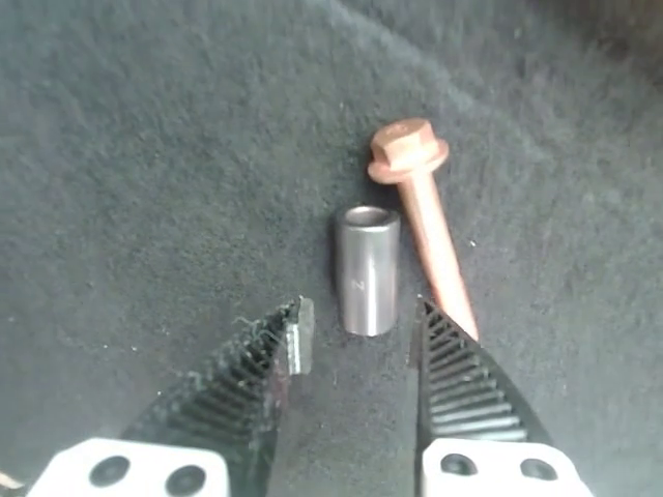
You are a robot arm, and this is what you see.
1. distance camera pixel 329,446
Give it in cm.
Around 18.5 cm.
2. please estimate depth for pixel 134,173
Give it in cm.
Roughly 14.3 cm from the viewpoint.
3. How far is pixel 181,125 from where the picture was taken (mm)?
136 mm.
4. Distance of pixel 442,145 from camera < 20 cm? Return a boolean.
true
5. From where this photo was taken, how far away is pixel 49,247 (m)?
Pixel 49,247 sits about 0.156 m away.
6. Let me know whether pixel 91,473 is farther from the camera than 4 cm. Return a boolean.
true
